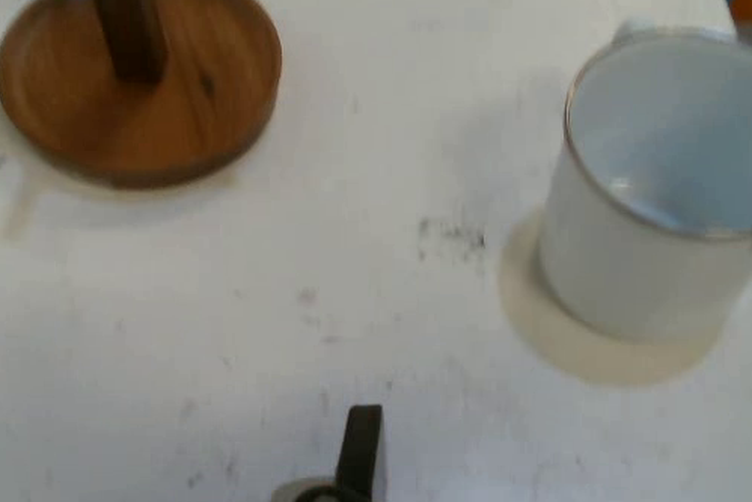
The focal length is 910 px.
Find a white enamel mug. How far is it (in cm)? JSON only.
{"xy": [680, 190], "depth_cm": 46.0}
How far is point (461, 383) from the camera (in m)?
0.419
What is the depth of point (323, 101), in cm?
50.6
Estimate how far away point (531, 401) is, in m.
0.416
